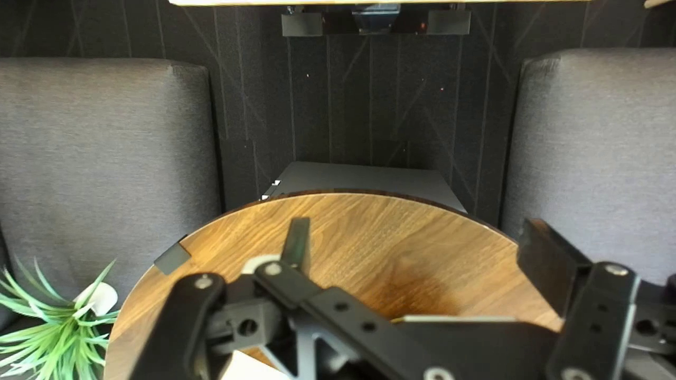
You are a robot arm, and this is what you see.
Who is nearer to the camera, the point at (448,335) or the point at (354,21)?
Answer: point at (448,335)
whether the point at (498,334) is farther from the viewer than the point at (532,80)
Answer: no
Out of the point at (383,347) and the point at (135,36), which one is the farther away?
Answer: point at (135,36)
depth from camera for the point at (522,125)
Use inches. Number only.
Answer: 46.3
